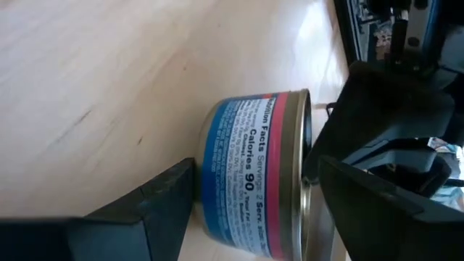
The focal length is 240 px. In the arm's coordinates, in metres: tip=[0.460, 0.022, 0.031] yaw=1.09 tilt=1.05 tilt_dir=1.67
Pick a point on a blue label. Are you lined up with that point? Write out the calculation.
Blue label: at (246, 167)
Where the gripper would land if it went straight down: (254, 170)
Error right in the picture ≈ -0.011 m
Error up in the picture ≈ 0.002 m
Picture right, in the arm's axes = (cos(yaw), sin(yaw)) = (cos(1.09), sin(1.09)) = (0.462, 0.887)
Picture up, in the arm's axes = (-sin(yaw), cos(yaw)) = (-0.887, 0.462)
Move = error right × picture right + error up × picture up = -0.011 × (0.462, 0.887) + 0.002 × (-0.887, 0.462) = (-0.007, -0.009) m
Goal = tip + move = (0.460, 0.022) + (-0.007, -0.009) = (0.453, 0.013) m
Distance to move = √((-0.007)² + (-0.009)²) = 0.011 m
Lined up (within 0.02 m)? 0.011 < 0.02, so yes
